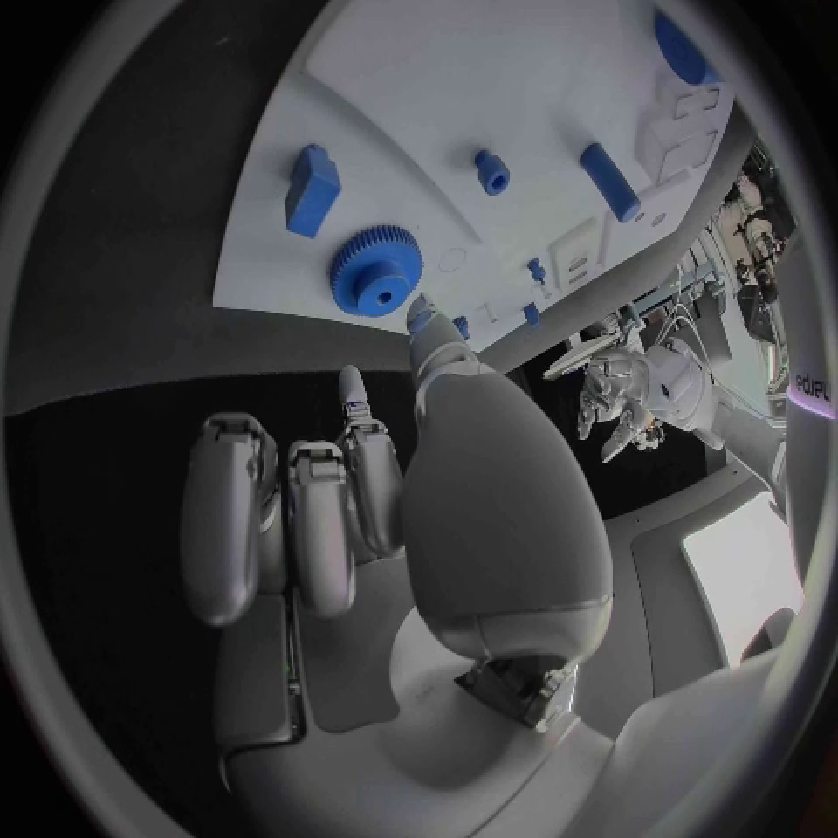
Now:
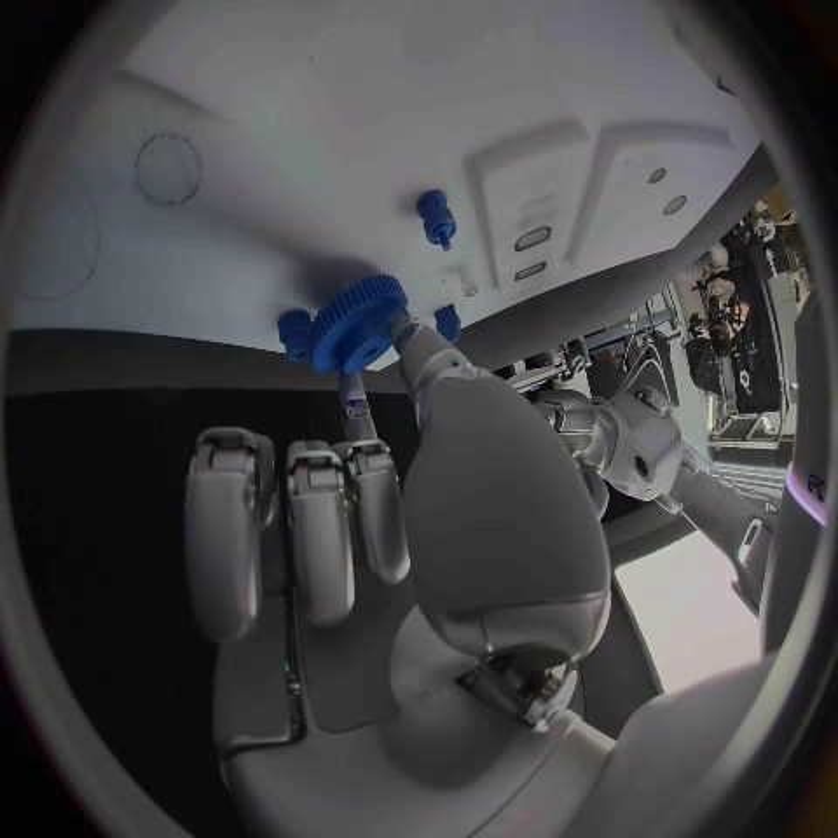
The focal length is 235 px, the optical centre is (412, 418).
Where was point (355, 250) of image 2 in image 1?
[498, 285]
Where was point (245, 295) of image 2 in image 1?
[444, 310]
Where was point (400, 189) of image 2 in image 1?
[523, 260]
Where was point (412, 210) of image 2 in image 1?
[525, 266]
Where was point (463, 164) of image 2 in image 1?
[547, 247]
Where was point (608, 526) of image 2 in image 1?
[677, 495]
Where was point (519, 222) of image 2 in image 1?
[570, 260]
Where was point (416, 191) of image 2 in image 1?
[528, 260]
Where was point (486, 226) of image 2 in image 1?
[555, 265]
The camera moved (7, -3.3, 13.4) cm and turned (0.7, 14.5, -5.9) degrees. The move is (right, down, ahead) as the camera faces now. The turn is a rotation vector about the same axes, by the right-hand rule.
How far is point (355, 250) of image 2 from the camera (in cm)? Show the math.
Same point in image 1: (498, 285)
Lens distortion: too large to triangulate
Estimated depth ≈ 10.4 cm
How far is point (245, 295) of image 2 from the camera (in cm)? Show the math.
Same point in image 1: (444, 310)
Lens distortion: too large to triangulate
Estimated depth ≈ 9.8 cm
